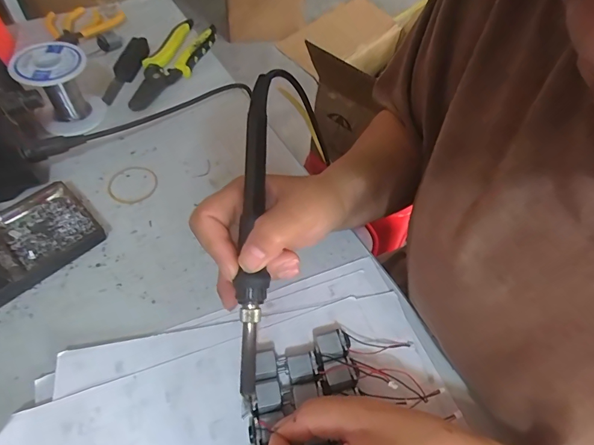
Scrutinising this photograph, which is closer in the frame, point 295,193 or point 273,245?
point 273,245

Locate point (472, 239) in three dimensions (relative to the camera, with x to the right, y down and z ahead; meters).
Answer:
(0.098, 0.009, 0.218)

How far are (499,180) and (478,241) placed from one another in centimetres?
3.5

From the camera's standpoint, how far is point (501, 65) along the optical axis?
0.210 meters

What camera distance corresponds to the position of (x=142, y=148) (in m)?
0.384

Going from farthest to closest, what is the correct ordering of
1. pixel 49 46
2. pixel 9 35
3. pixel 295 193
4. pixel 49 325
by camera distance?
pixel 9 35
pixel 49 46
pixel 49 325
pixel 295 193

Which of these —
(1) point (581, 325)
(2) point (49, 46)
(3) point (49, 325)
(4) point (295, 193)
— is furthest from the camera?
(2) point (49, 46)

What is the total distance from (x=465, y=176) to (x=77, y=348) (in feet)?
0.922

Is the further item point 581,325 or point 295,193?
point 295,193

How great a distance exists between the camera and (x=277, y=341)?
28.3cm

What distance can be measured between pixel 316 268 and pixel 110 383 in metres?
0.168

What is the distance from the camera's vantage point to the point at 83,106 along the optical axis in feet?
1.322

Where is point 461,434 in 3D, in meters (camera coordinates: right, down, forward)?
(0.082, 0.106, 0.194)

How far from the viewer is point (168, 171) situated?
368mm

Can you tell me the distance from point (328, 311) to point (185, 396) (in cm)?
11.6

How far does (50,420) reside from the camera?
0.792 feet

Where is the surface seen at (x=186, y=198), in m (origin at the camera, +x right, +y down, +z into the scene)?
(-0.101, -0.022, 0.354)

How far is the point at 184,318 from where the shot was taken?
294 mm

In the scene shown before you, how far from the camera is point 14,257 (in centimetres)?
30.2

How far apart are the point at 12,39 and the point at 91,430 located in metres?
0.482

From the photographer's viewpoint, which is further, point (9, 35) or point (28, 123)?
point (9, 35)

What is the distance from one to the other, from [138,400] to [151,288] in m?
0.083

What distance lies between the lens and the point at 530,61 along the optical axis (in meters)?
0.199
